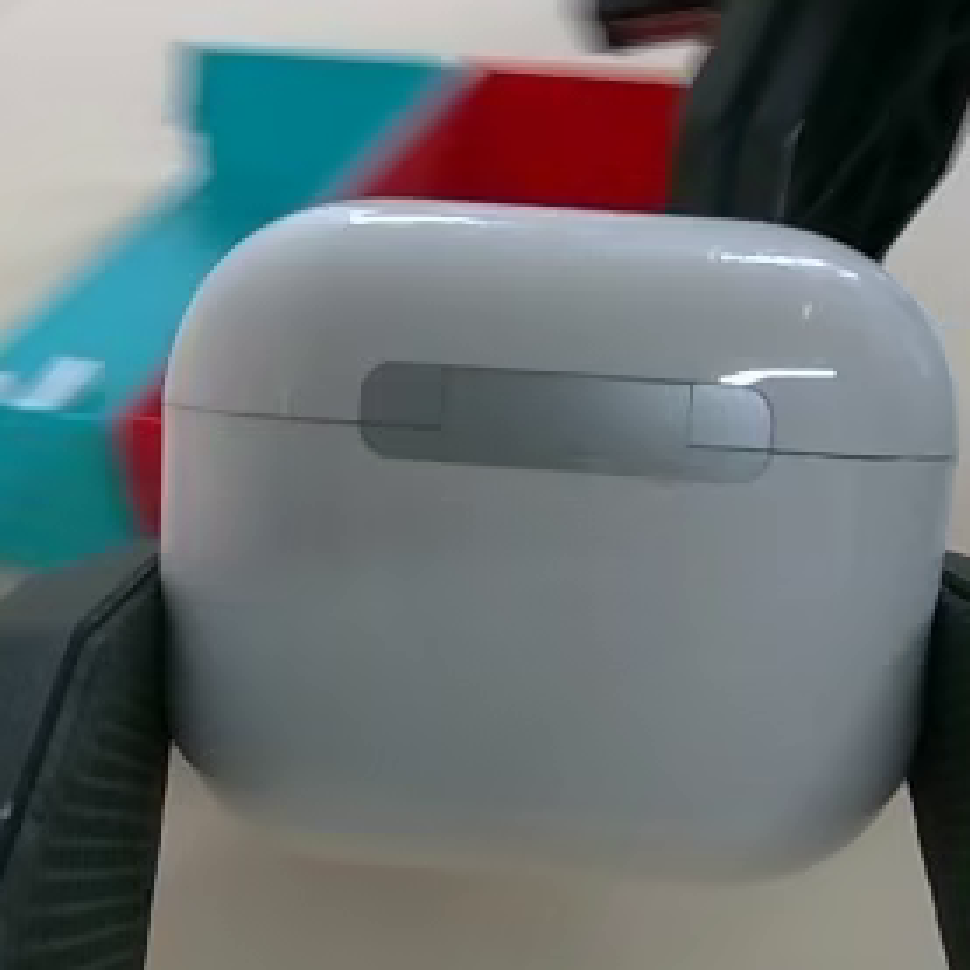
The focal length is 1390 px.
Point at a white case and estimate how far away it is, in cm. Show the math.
Pixel: (555, 506)
Opposite edges: (165, 515), (941, 561)
Apparent size = √((941 − 165)² + (561 − 515)²) = 777 px
Physical size ≈ 5.1 cm
Depth = focal length × physical size / apparent size = 1390 × 5.1 / 777 = 9.1 cm
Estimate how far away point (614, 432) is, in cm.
8.6
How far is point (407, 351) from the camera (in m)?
0.087
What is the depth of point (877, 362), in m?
0.085
